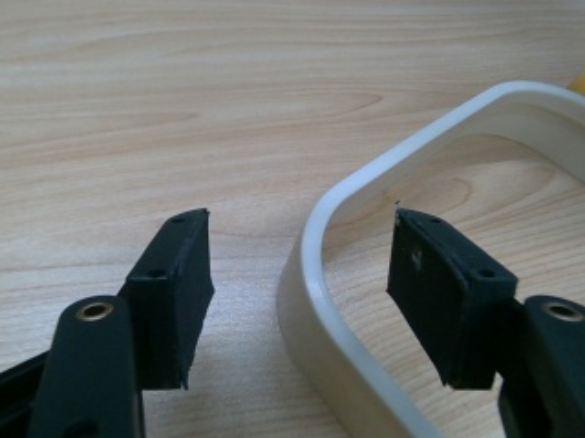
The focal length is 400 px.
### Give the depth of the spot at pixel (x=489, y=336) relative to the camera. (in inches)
2.9 inches

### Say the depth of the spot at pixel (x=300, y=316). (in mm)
114 millimetres

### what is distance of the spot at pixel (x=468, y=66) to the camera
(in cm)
24.8 centimetres

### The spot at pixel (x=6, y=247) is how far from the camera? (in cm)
12.9 centimetres

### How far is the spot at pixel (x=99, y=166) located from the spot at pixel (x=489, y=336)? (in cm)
14.6 centimetres

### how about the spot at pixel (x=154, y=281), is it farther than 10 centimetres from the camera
no

